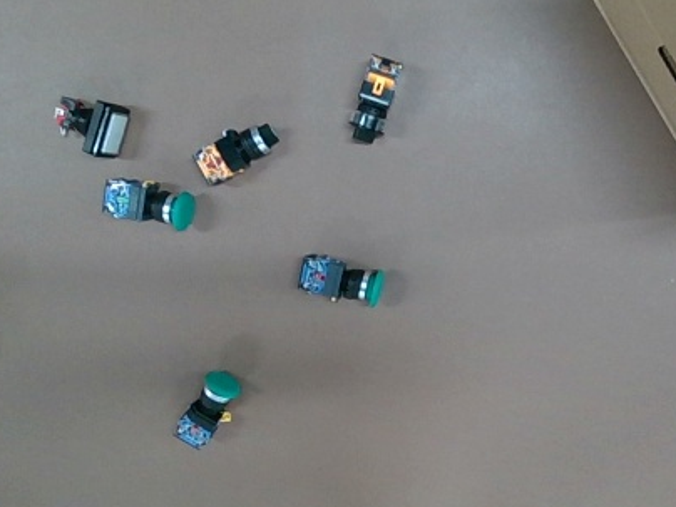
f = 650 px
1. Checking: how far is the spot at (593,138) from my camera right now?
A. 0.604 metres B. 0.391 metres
A.
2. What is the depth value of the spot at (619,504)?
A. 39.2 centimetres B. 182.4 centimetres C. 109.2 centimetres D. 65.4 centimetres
D.
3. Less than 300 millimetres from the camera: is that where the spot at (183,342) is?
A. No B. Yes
A.
